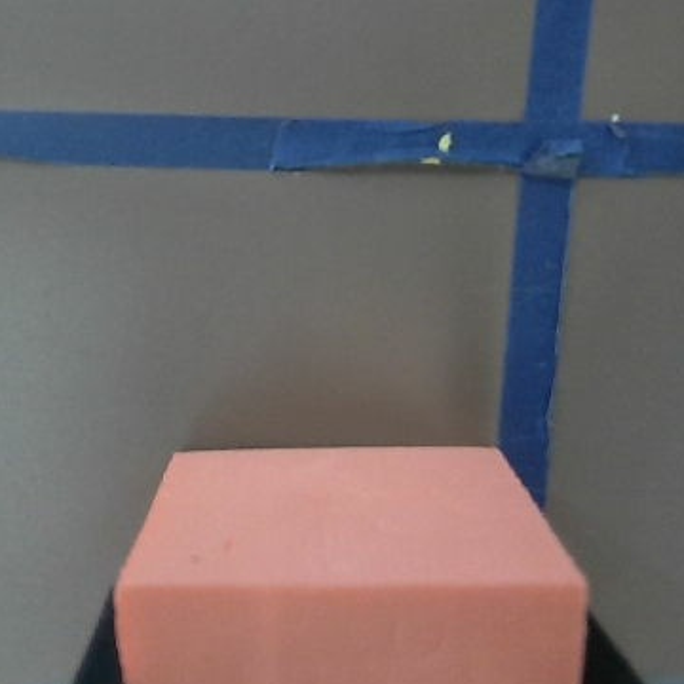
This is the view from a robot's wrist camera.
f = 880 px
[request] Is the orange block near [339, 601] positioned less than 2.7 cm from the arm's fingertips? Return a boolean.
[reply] false
